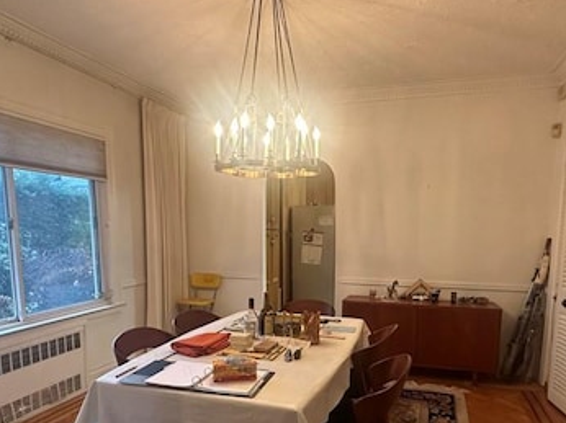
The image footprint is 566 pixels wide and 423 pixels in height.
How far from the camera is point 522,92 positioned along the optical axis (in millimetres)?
4089

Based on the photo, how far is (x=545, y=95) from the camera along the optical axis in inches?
159

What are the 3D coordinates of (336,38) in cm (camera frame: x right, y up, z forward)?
(39, 122, 334)

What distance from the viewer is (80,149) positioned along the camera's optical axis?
3735mm

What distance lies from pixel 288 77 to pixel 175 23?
4.17 ft

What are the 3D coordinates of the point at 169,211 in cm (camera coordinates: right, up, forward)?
(-123, -4, 467)

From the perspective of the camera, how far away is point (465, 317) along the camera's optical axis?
3739 millimetres

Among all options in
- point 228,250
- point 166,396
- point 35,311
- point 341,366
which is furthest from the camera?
point 228,250

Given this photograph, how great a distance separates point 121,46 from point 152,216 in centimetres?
159

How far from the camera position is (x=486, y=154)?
416 cm

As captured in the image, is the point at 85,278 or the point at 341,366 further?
the point at 85,278

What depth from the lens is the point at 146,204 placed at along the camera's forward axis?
440cm

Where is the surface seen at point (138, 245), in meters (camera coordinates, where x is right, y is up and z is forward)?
(-1.49, -0.39, 4.36)

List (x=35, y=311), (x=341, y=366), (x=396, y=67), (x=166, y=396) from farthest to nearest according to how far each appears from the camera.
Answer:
1. (x=396, y=67)
2. (x=35, y=311)
3. (x=341, y=366)
4. (x=166, y=396)

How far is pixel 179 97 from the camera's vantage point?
4694 millimetres

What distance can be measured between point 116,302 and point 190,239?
1333 mm

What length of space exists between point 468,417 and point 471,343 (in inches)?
33.3

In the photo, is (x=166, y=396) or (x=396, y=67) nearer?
(x=166, y=396)

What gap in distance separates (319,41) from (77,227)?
2550mm

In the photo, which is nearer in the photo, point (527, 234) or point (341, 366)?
point (341, 366)

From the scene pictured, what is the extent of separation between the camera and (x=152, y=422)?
64.9 inches

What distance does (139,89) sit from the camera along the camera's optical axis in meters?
4.38

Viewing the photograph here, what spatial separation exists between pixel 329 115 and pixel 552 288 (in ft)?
9.00
